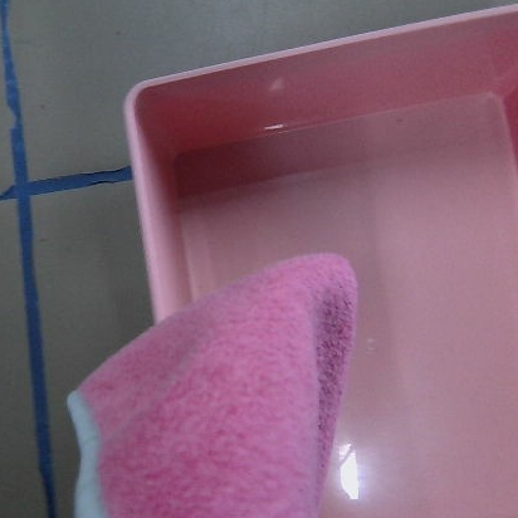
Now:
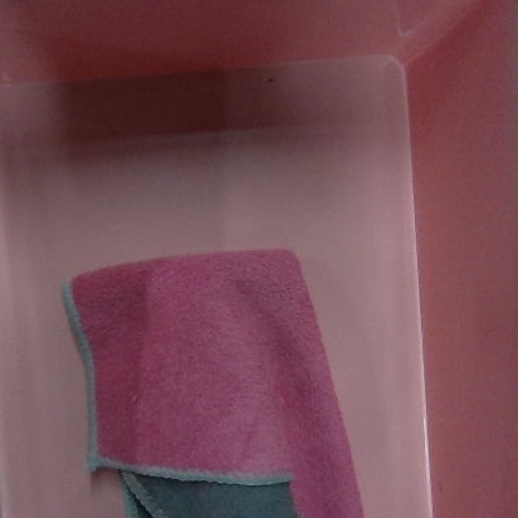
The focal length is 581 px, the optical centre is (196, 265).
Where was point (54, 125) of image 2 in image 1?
[241, 170]
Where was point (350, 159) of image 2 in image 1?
[467, 172]
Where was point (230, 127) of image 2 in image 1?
[372, 158]
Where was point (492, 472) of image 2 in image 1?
out of view
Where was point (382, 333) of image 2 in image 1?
[511, 304]
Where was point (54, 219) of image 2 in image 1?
[246, 239]
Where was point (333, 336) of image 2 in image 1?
[471, 309]
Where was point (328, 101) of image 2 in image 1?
[445, 132]
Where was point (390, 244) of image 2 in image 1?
[507, 234]
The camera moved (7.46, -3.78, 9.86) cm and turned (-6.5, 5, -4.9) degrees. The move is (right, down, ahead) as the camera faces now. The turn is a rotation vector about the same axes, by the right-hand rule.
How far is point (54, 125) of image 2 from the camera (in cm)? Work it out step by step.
In image 1: (241, 170)
Lens distortion: small
Corrected for the turn = (241, 170) rotated by (6.5, -5, 4.9) degrees = (202, 103)
Disparity in x = 202 - 54 = 148 px
Pixels from centre = 202 - 196 = 6 px
Depth = (focal length * move right - pixels from centre * move ahead) / disparity = (581 * 7.46 - 6 * 9.86) / 148 = (4334.26 - 59.16) / 148 = 4275.1 / 148 = 28.9 cm
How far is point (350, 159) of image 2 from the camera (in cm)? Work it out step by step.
In image 1: (467, 172)
Lens distortion: small
Corrected for the turn = (467, 172) rotated by (6.5, -5, 4.9) degrees = (422, 129)
Disparity in x = 422 - 350 = 72 px
Pixels from centre = 422 - 196 = 226 px
Depth = (focal length * move right - pixels from centre * move ahead) / disparity = (581 * 7.46 - 226 * 9.86) / 72 = (4334.26 - 2228.36) / 72 = 2105.9 / 72 = 29.2 cm
